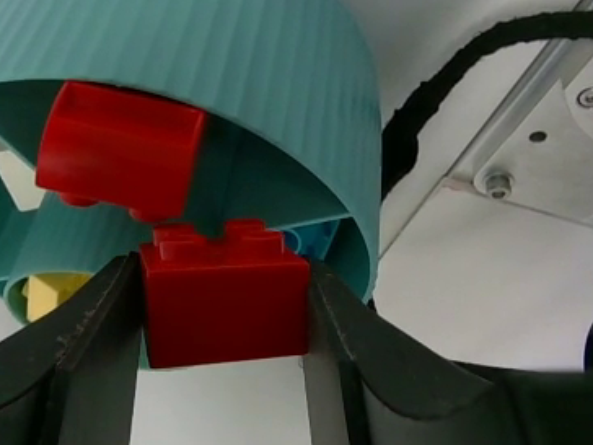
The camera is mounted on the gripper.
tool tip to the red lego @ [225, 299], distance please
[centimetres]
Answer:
The gap from the gripper tips to the red lego @ [225, 299] is around 2.0 centimetres.
